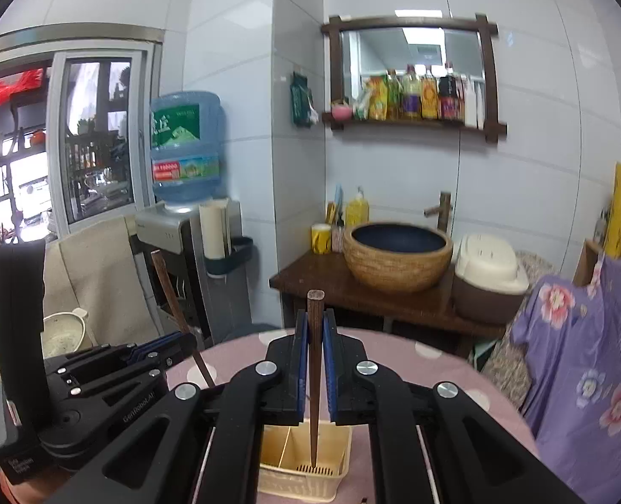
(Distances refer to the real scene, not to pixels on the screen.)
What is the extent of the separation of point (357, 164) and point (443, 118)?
17.21 inches

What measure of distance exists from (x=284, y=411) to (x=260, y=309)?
106.2 centimetres

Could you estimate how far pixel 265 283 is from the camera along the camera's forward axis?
3.331 ft

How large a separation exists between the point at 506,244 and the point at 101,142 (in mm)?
1517

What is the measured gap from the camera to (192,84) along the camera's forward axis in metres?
0.858

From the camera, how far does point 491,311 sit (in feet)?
1.822

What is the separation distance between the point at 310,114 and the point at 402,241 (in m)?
0.587

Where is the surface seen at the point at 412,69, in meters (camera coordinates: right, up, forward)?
(0.389, 0.699, 0.763)

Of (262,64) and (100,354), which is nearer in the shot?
(100,354)

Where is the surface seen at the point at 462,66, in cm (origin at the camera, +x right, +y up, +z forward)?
(60.6, 74.7, 71.3)

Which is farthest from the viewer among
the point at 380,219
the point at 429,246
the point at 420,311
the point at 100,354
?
the point at 380,219

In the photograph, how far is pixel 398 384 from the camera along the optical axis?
68 millimetres

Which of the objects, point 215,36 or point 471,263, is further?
point 215,36

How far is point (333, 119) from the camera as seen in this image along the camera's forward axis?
0.987 m

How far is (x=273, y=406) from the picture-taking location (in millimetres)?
65

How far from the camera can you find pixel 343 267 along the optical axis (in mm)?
976

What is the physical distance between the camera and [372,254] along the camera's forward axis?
28.91 inches

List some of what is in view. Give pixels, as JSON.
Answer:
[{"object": "basket", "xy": [302, 465]}, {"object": "flowered purple cloth", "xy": [591, 358]}]
